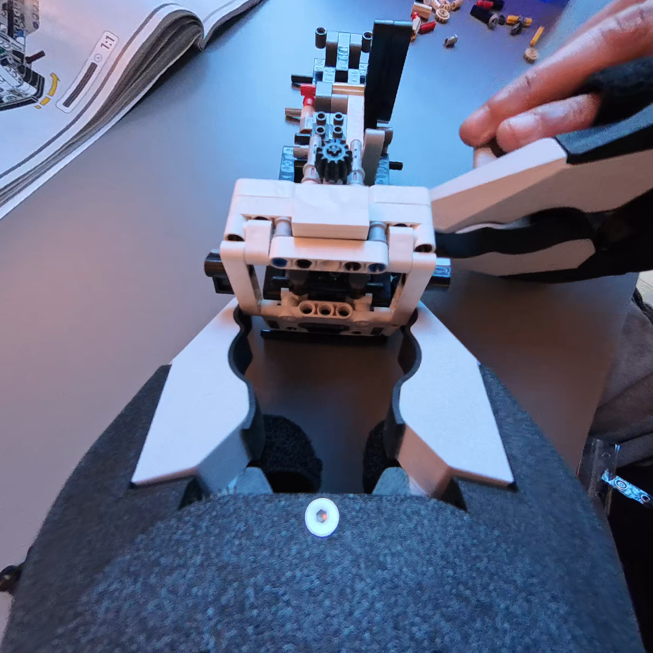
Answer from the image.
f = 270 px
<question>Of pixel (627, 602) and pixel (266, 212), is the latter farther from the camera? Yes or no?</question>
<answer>yes</answer>
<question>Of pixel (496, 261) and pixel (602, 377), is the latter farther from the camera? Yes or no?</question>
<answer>yes</answer>
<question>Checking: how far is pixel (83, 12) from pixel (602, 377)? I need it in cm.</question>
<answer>~38.2 centimetres</answer>
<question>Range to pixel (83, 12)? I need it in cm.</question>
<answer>~16.3 centimetres</answer>
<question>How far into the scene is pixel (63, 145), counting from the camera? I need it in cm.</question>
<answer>~15.8 centimetres</answer>
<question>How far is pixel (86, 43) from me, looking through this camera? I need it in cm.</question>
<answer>~16.3 centimetres</answer>
